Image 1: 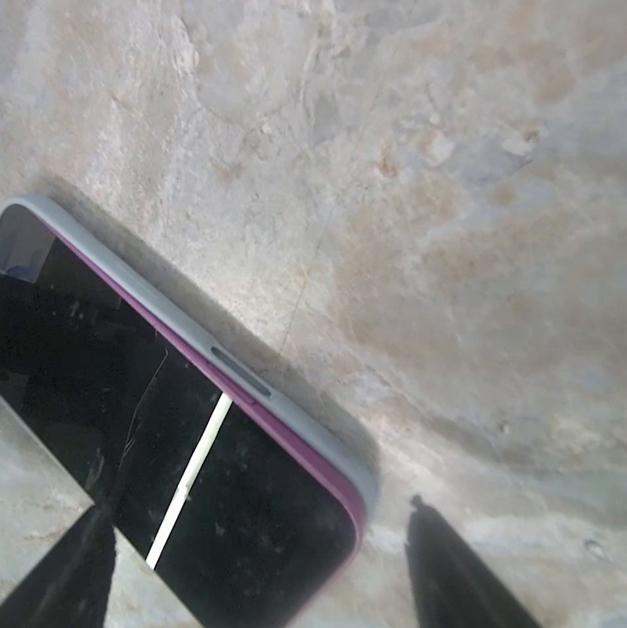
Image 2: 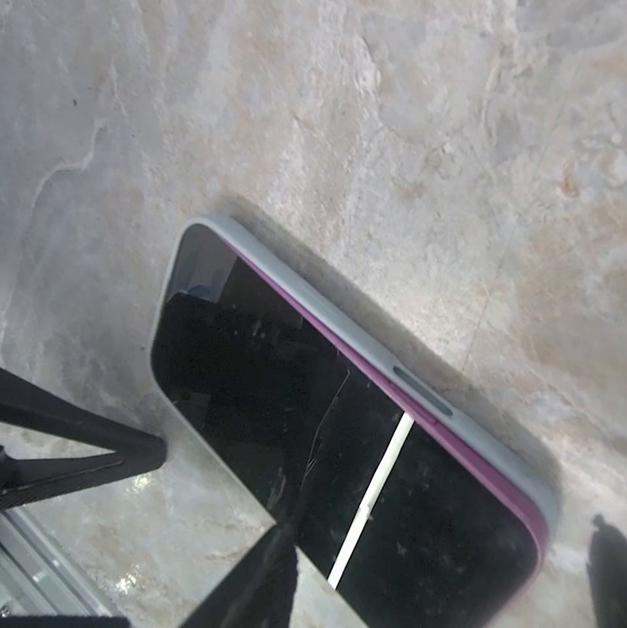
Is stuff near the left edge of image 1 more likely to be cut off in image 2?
no
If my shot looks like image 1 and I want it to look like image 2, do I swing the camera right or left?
left
